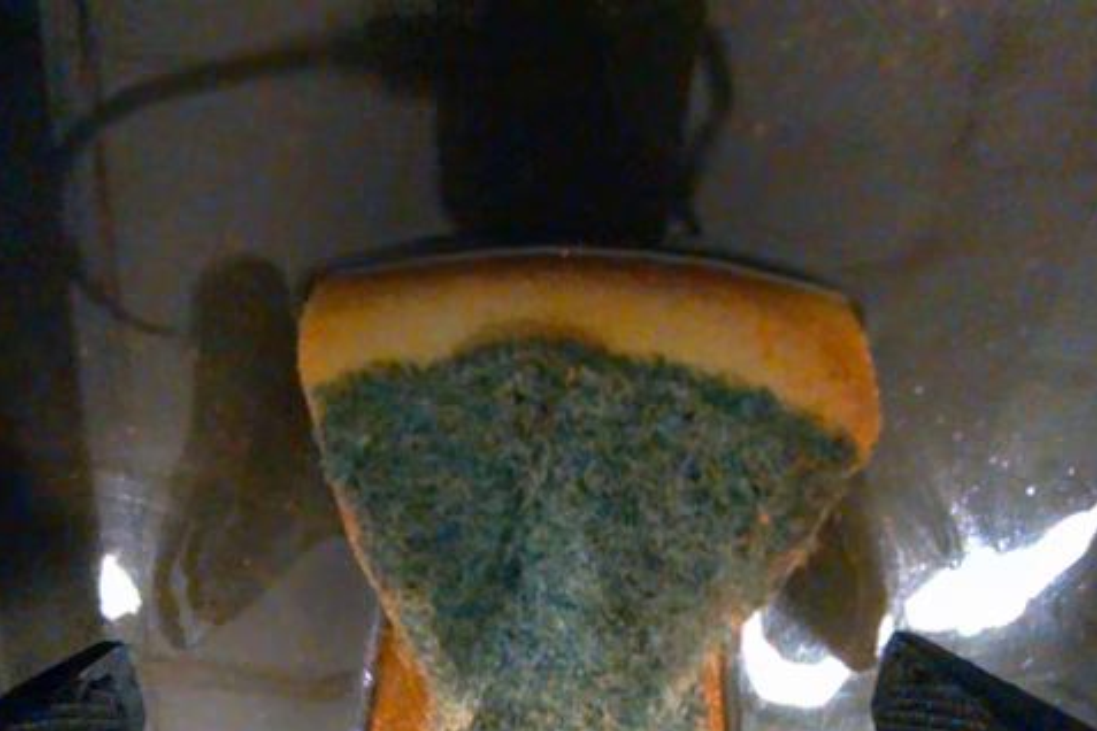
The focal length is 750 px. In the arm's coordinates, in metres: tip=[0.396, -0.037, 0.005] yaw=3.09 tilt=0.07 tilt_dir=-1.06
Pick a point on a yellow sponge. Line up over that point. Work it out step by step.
Yellow sponge: pixel (566, 529)
Going straight down, the gripper lands at: (506, 608)
Error right in the picture ≈ 0.008 m
Error up in the picture ≈ 0.027 m
Picture right, in the arm's axes = (cos(yaw), sin(yaw)) = (cos(3.09), sin(3.09)) = (-0.999, 0.052)
Picture up, in the arm's axes = (-sin(yaw), cos(yaw)) = (-0.052, -0.999)
Move = error right · picture right + error up · picture up = 0.008 · (-0.999, 0.052) + 0.027 · (-0.052, -0.999) = (-0.009, -0.027) m
Target = tip + move = (0.396, -0.037) + (-0.009, -0.027) = (0.387, -0.064) m
Distance to move = √((-0.009)² + (-0.027)²) = 0.028 m
Already lined up (within 0.02 m)? 0.028 ≥ 0.02, so no
